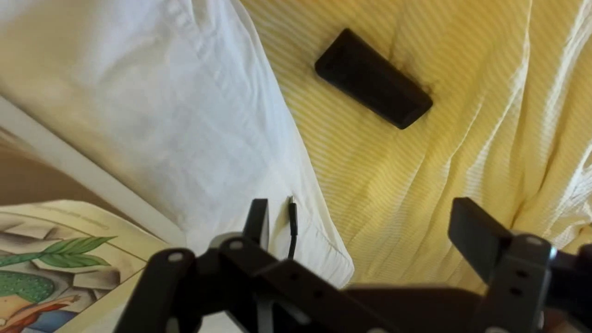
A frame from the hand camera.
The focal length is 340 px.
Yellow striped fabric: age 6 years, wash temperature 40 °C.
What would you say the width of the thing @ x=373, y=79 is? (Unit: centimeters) approximately 5.3 centimetres
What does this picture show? It shows a gripper's view of a small black object on yellow striped fabric, next to a white cloth and part of a colourful illustration.
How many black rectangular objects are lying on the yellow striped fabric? There is one black rectangular object on the yellow fabric.
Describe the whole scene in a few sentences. A robot gripper with dark jaws looks down on a yellow striped cloth and a white cloth lying side by side. A small black block-shaped object rests on the yellow cloth, and a thin black item with a narrow tip lies on the white one. In the lower left corner is part of a printed picture with green leaves.
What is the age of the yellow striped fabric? The yellow striped fabric is 6 years old.
